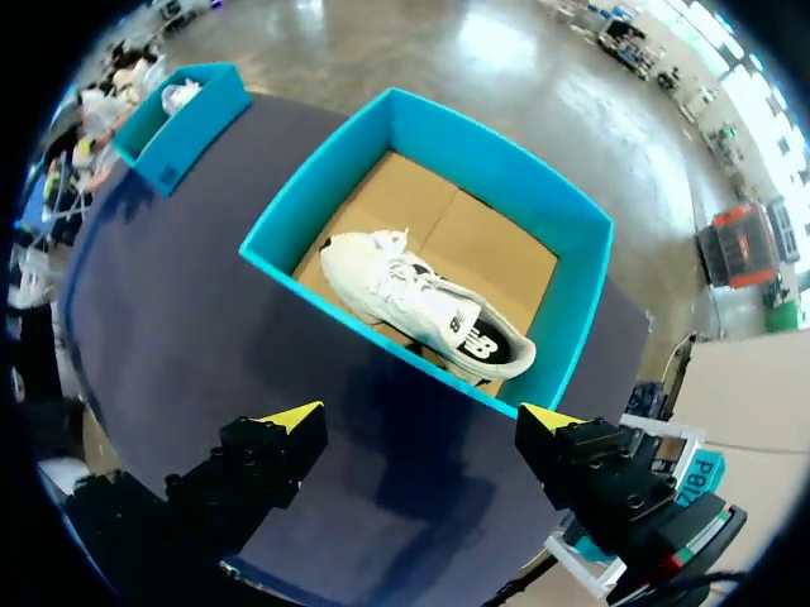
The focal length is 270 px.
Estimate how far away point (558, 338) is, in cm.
30.9
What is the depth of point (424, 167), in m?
0.406
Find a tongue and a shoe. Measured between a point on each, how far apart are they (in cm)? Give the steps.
Tongue: pixel (453, 312), depth ≈ 28.0 cm
Shoe: pixel (384, 283), depth ≈ 28.8 cm
Offset across the image ≈ 8.1 cm
Depth offset = 28.8 - 28.0 = 0.8 cm
Straight-line distance = √(offset across the image² + depth offset²) = √(8.1² + 0.8²) = 8.1 cm
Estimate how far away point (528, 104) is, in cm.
152.3
